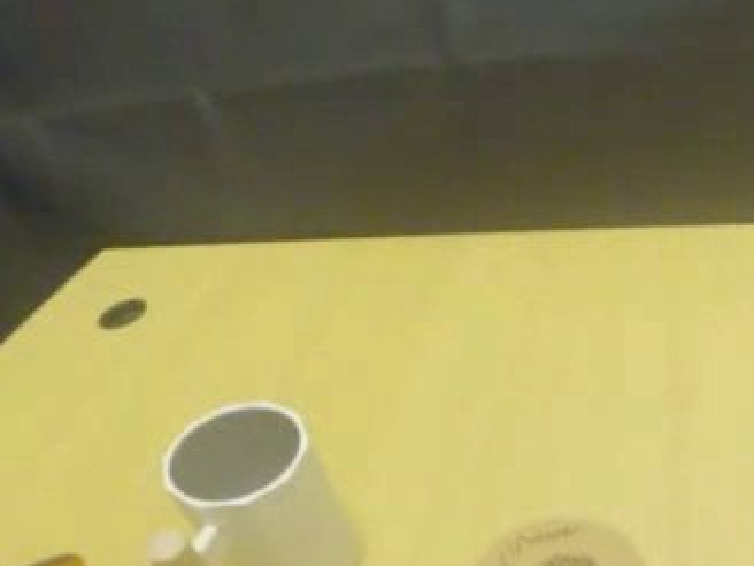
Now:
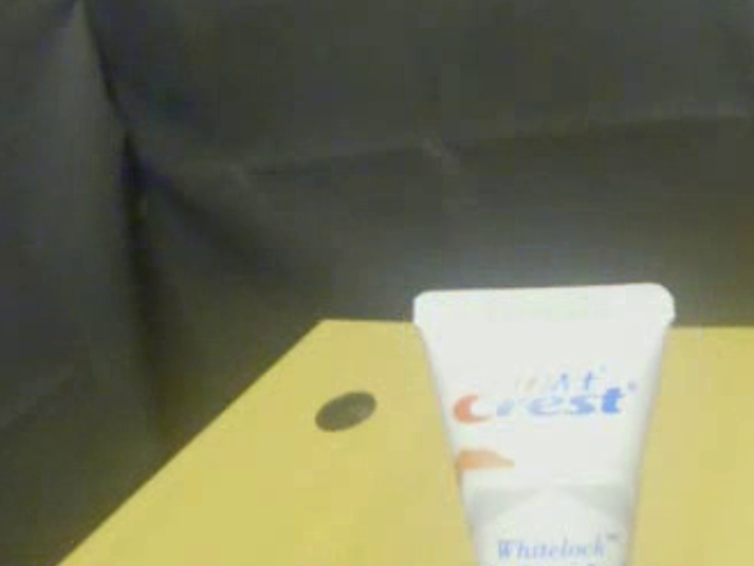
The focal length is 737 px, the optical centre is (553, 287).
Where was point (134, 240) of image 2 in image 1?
out of view
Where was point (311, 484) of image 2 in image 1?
[90, 373]
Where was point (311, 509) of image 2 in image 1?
[99, 380]
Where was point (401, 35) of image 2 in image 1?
[174, 4]
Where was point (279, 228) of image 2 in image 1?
[64, 170]
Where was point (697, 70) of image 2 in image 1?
[400, 32]
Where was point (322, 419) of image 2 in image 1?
[103, 321]
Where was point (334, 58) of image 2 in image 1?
[119, 23]
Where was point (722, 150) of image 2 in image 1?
[418, 94]
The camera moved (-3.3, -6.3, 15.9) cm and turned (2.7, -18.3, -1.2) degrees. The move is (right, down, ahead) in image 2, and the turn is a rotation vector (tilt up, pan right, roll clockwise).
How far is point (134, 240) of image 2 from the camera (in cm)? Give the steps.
Same point in image 1: out of view, so can't triangulate
Depth by eye ≈ 90.7 cm
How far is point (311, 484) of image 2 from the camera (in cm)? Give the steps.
Same point in image 1: (90, 373)
Lens distortion: too large to triangulate
Depth by eye ≈ 49.4 cm
